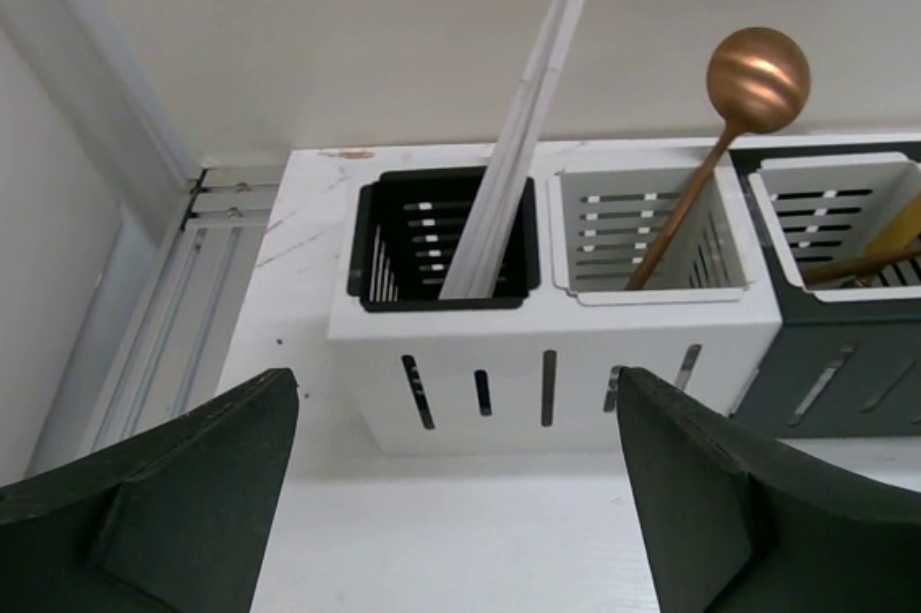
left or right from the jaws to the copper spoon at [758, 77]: Right
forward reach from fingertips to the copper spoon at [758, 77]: 0.18 meters
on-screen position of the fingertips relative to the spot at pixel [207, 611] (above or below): Above
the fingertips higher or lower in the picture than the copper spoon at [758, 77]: Lower
